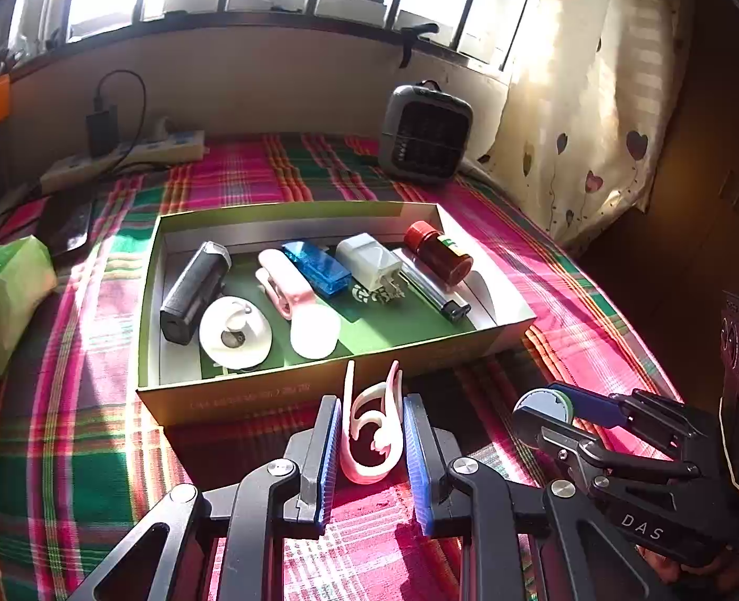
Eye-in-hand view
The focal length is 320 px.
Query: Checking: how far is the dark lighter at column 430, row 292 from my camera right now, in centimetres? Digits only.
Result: 23.7
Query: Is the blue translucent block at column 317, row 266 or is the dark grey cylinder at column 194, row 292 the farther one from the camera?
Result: blue translucent block
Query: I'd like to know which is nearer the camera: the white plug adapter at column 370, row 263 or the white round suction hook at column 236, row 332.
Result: white round suction hook
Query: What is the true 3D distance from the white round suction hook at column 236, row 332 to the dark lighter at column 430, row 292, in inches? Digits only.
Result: 5.6
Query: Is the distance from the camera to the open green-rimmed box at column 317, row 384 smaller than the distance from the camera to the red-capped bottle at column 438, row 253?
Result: yes
